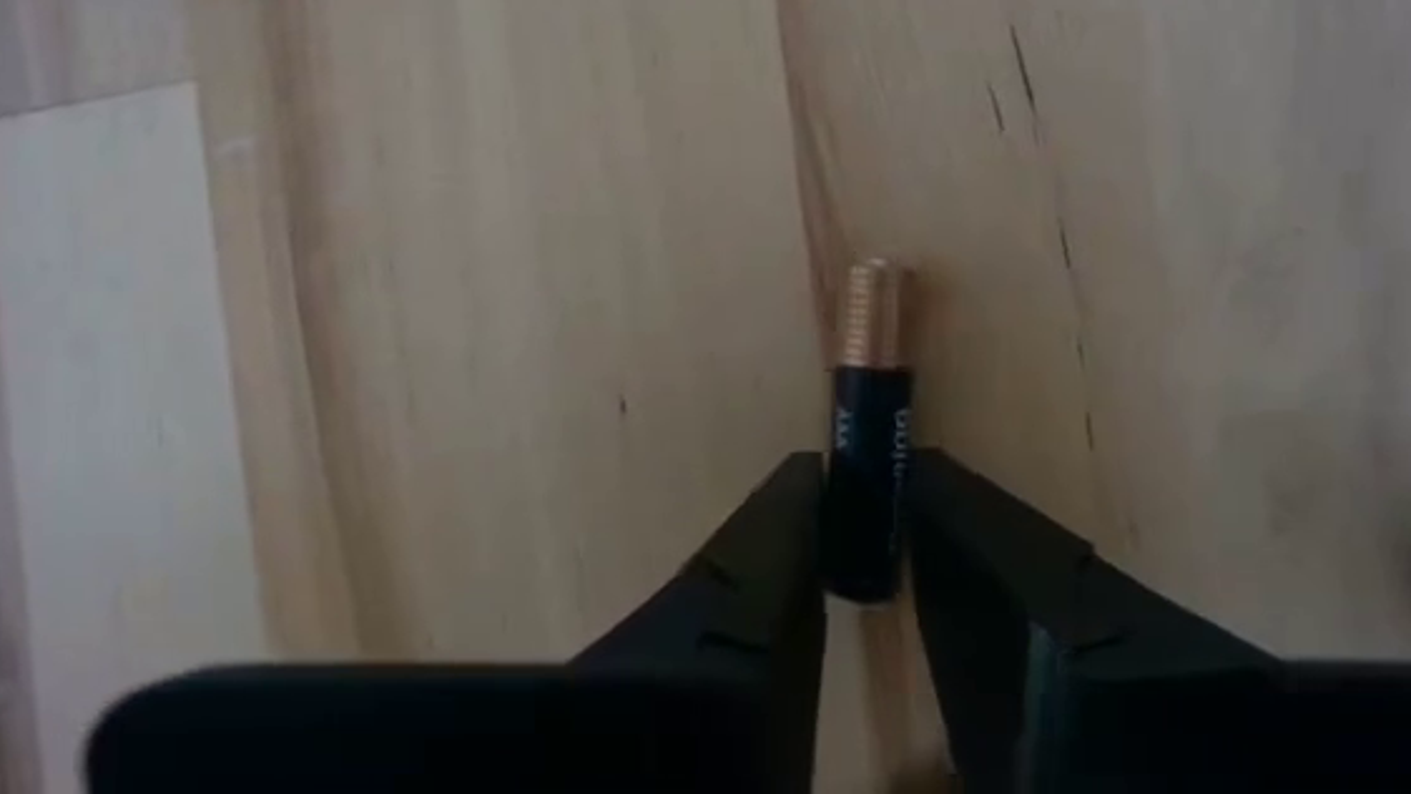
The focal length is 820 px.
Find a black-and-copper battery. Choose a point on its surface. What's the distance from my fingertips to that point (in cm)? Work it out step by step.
Where the fingertips would meet: at (856, 491), depth ≈ 11.0 cm
Black-and-copper battery: at (872, 383), depth ≈ 10.4 cm
Ahead = object depth - fingertip depth = 10.4 - 11.0 = -0.6 cm
Right of the fingertips ≈ 0.2 cm
Down from the fingertips ≈ -1.5 cm
Straight-line distance = √(ahead² + right² + down²) = √((-0.6)² + 0.2² + (-1.5)²) = 1.6 cm
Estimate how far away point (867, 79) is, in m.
0.111
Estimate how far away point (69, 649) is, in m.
0.133
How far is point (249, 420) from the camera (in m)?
0.127
